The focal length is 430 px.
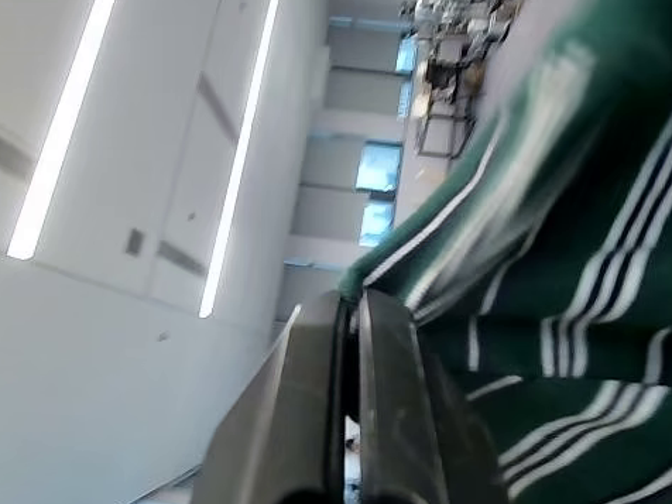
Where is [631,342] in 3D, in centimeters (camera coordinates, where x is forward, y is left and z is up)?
(11.2, -7.8, -2.4)

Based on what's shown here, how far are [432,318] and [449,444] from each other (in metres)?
0.045

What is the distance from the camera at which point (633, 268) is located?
0.368 feet

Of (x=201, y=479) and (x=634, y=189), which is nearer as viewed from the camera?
(x=201, y=479)

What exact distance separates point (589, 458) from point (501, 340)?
4.0cm

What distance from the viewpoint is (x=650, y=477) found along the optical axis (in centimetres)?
11.5

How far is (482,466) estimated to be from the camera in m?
0.058

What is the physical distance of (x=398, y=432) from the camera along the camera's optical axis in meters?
0.059

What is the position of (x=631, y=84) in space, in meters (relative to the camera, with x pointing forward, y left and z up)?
(0.110, -0.076, 0.043)

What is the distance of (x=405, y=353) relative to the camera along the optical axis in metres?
0.072

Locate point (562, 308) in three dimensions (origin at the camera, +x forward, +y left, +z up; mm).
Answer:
(110, -58, -15)

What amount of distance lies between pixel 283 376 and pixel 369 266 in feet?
0.124

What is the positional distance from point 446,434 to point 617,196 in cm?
8.9

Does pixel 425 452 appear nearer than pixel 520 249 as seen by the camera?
Yes

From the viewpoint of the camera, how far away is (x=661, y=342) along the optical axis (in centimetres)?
11.4

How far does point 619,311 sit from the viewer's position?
11.1cm

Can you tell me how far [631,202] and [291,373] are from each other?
0.338 feet

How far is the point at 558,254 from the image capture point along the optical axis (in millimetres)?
108

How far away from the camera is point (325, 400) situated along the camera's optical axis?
0.064 metres

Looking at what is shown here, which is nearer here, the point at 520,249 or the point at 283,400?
the point at 283,400

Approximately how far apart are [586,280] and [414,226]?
0.162 feet
